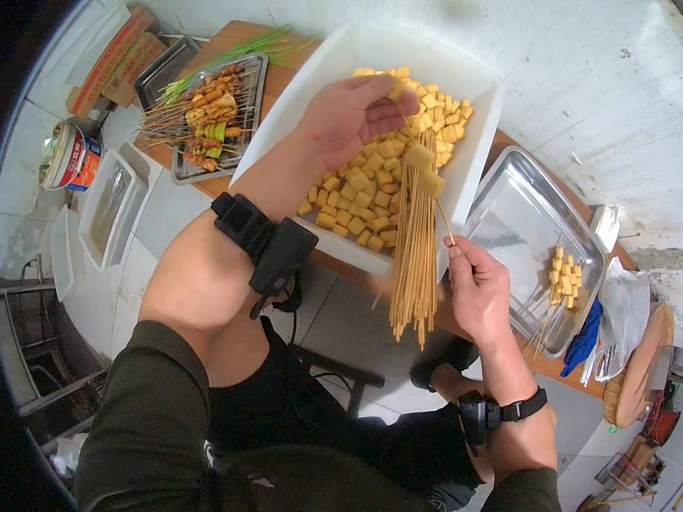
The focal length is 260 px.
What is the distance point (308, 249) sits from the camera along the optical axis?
0.776ft

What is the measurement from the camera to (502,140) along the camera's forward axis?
0.470 metres

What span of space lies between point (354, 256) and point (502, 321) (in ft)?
0.653

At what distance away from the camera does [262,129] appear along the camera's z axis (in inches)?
13.46

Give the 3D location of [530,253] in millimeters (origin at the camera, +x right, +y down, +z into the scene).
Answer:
(395, -5, 447)

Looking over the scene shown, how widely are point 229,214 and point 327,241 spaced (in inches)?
6.08

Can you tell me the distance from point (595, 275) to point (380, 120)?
0.620 m

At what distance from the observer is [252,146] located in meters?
0.343

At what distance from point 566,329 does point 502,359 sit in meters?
0.373

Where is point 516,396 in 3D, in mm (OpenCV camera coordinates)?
(194, 166, 220)

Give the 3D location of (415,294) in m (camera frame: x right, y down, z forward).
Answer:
(0.092, 0.049, 0.314)

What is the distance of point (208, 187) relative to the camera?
465 mm

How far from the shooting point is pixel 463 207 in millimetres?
336

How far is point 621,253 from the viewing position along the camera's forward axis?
1.369 ft

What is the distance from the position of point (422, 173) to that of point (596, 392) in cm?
84.9

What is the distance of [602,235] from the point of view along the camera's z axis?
38.7 centimetres

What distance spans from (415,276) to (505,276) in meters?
0.114

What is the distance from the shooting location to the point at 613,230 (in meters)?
0.379
